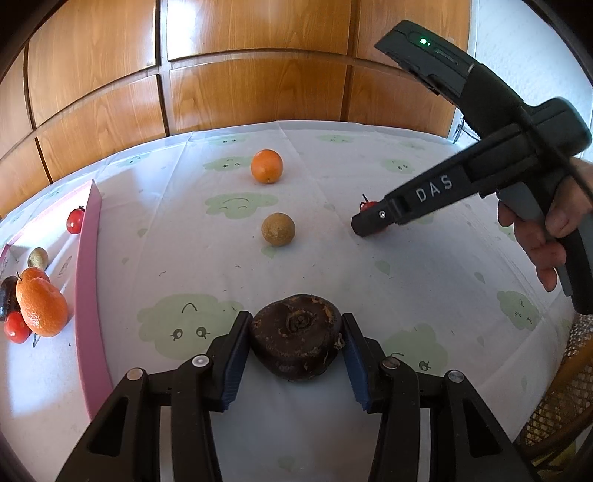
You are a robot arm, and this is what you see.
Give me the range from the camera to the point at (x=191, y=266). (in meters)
0.150m
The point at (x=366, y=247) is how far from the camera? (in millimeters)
174mm
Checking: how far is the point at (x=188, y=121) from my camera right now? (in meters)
0.369m
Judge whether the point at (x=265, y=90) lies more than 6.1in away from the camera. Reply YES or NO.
YES
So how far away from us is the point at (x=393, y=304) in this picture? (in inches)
5.4in
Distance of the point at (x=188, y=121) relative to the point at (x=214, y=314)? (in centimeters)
43.4cm
